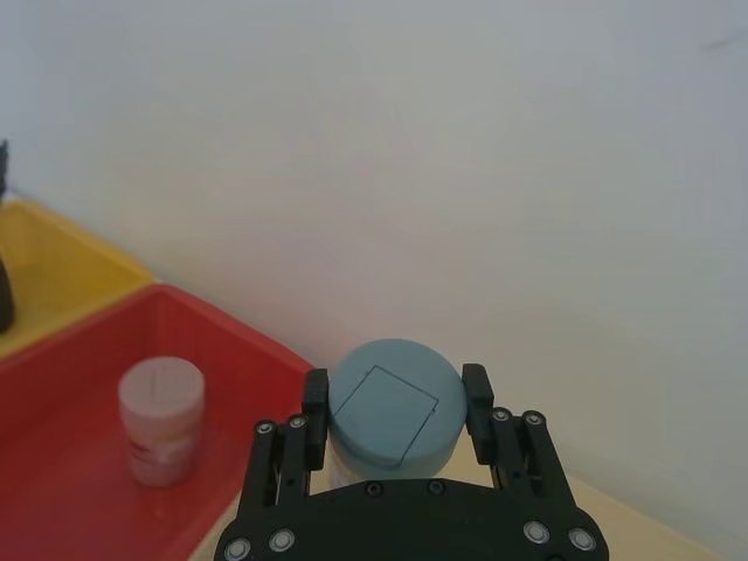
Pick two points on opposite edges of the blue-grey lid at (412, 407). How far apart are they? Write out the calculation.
Actual size ≈ 4.6 cm
Edge pixels: (330, 414), (465, 404)
Apparent size = √((465 − 330)² + (414 − 404)²) = 135 px
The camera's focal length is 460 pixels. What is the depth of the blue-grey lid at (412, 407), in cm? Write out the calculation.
Distance from the camera = focal length × actual size ÷ apparent size = 460 × 4.6 ÷ 135 = 15.7 cm
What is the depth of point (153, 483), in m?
0.314
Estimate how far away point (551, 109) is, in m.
0.285
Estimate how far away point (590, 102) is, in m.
0.274
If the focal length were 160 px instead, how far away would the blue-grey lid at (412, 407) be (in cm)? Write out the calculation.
Distance from the camera = focal length × actual size ÷ apparent size = 160 × 4.6 ÷ 135 = 5.5 cm
